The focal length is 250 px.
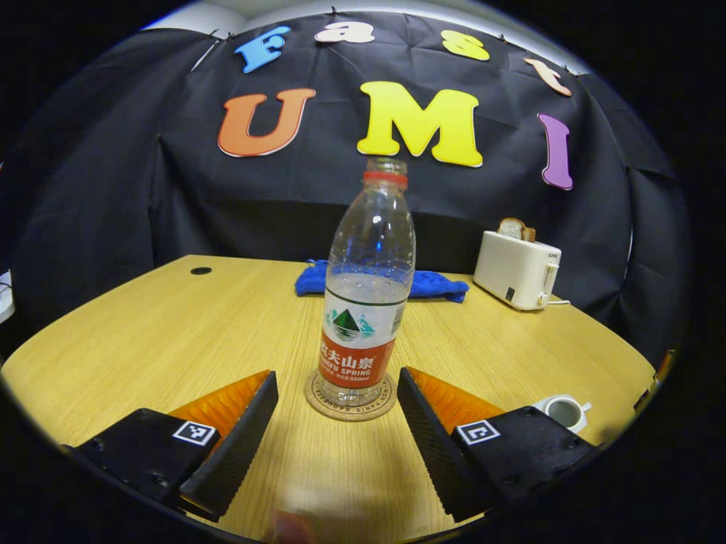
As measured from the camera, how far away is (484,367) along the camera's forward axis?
24.4cm

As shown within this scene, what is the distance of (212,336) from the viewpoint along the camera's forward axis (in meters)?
0.25

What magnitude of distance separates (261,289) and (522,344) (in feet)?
1.49

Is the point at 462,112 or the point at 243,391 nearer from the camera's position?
the point at 243,391

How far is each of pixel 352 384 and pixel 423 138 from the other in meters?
0.61

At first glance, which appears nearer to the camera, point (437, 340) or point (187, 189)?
point (437, 340)

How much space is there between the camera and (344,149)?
0.53 metres

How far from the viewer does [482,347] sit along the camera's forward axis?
0.29 m

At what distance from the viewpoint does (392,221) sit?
5.28 inches

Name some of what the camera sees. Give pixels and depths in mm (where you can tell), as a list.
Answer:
- round cork coaster [349,412]: 169 mm
- light wood-grain counter [163,332]: 226 mm
- teapot [563,412]

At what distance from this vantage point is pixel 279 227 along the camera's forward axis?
57.6cm

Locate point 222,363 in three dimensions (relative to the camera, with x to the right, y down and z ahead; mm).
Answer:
(-147, 110, 208)

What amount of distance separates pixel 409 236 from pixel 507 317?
0.36m

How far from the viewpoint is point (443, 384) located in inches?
4.62

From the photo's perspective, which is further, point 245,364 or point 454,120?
point 454,120

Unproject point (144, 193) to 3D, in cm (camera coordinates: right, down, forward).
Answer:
(-69.6, -30.2, 49.9)

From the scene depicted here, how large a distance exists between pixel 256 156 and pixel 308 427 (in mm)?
658

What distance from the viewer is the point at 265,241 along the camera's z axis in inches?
23.14
